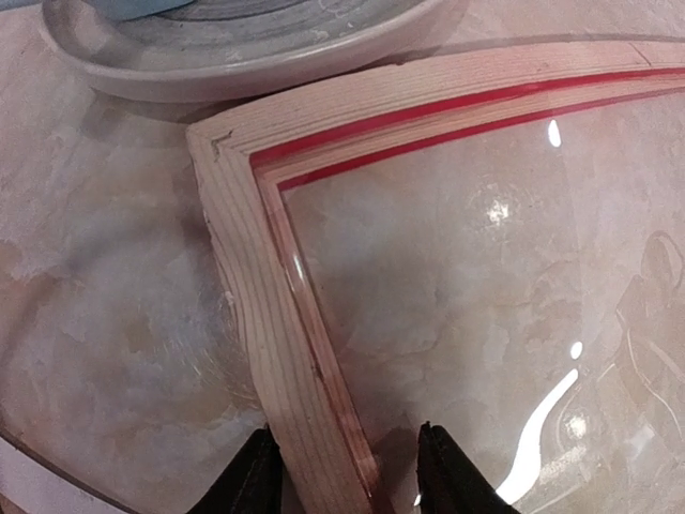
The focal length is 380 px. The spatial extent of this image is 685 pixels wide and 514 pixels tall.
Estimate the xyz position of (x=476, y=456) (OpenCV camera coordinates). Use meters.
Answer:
(0.040, 0.060, 0.099)

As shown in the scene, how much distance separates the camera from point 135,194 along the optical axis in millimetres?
108

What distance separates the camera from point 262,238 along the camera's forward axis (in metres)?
0.087

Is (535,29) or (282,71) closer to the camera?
(282,71)

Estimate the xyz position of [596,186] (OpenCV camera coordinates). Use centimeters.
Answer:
(9.3, -2.6, 11.6)

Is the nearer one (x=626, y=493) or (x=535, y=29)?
(x=626, y=493)

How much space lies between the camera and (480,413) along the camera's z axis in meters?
0.101

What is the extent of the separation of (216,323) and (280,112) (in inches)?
2.39

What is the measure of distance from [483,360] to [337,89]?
0.087m

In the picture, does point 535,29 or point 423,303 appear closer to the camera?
point 423,303

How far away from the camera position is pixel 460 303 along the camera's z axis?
107mm

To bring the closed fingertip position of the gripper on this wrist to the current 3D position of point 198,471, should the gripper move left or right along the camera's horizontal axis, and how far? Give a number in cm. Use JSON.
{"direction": "left", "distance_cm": 4.5}

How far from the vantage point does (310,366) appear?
0.272 ft

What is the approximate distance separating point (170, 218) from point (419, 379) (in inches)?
3.46

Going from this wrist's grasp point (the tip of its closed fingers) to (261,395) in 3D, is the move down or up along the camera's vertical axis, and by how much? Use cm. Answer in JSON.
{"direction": "up", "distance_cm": 1.9}

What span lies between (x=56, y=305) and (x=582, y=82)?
7.89 inches

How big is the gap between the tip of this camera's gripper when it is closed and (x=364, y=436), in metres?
0.007

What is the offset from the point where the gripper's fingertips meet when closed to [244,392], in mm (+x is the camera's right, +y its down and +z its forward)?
(-29, -13, 6)

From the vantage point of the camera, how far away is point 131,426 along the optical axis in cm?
9.6

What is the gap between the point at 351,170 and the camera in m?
0.112

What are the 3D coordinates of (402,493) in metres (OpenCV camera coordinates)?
(0.018, 0.070, 0.096)

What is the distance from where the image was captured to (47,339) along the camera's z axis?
0.099 metres

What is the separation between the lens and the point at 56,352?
0.098 meters

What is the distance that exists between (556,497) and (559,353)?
0.170ft
